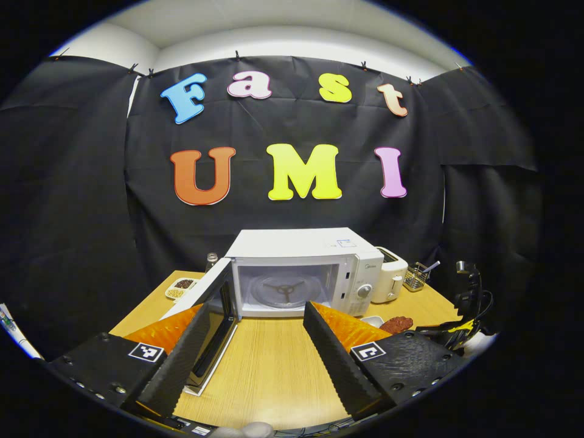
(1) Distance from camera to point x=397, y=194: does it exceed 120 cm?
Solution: No
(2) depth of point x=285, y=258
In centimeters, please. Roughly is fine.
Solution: 43 cm
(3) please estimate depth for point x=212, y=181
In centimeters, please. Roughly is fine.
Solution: 78 cm
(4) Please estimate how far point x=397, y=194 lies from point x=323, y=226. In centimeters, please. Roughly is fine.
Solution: 44 cm
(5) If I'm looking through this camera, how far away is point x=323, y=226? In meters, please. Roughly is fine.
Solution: 0.88 m
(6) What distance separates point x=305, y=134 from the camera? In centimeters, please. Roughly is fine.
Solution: 84 cm
